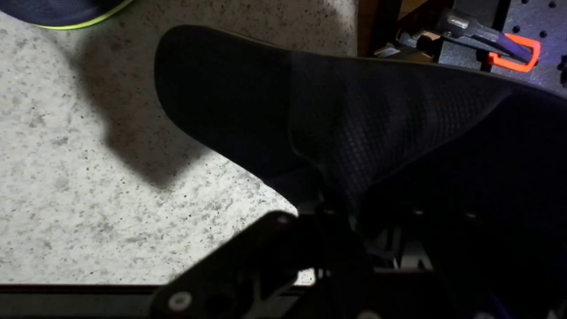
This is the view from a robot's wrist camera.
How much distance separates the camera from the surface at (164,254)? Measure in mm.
371
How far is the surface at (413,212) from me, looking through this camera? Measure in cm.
12
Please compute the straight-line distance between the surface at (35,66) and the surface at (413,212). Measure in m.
0.38
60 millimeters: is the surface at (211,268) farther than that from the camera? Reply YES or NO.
YES
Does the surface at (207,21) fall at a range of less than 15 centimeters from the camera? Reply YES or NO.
NO
